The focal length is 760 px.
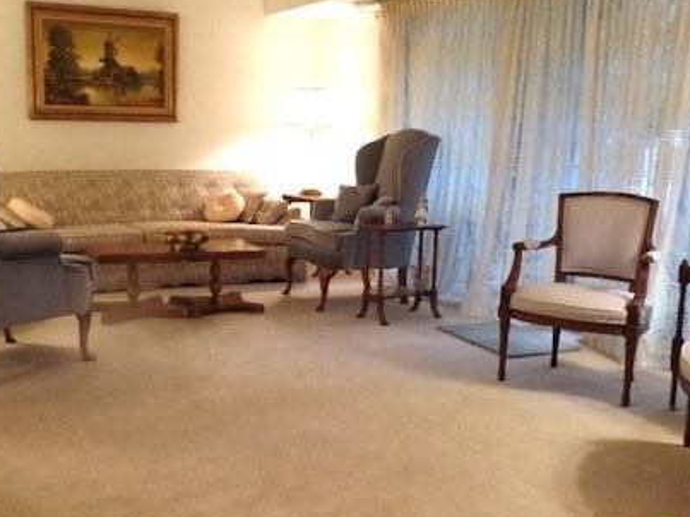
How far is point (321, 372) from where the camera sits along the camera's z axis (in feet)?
12.7

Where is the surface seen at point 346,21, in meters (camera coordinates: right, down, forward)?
(0.02, -2.19, 6.96)

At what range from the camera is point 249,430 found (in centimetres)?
311

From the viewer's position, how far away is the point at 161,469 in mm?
2745

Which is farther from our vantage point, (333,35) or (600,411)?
(333,35)

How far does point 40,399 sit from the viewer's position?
3399 millimetres

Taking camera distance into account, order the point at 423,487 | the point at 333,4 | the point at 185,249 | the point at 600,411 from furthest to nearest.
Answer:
the point at 333,4 → the point at 185,249 → the point at 600,411 → the point at 423,487

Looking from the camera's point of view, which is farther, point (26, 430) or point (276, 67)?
point (276, 67)

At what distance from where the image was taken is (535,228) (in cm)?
476

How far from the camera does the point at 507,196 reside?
16.4 ft

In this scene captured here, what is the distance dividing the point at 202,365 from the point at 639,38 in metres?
2.86

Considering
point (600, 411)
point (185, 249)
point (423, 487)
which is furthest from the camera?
point (185, 249)

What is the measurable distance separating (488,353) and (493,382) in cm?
51

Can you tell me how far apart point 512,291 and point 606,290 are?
1.57 feet

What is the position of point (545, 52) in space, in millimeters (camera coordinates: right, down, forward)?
(1236, -1272, 4628)

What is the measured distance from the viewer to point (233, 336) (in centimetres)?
450

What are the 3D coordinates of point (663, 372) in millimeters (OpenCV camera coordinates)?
(1659, 590, 3994)

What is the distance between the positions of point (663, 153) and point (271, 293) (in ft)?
9.74

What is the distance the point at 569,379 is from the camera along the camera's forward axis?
387 centimetres

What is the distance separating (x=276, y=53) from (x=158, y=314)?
3033 mm

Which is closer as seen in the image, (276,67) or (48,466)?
(48,466)

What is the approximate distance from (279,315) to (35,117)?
2707mm

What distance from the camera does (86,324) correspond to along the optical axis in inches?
156
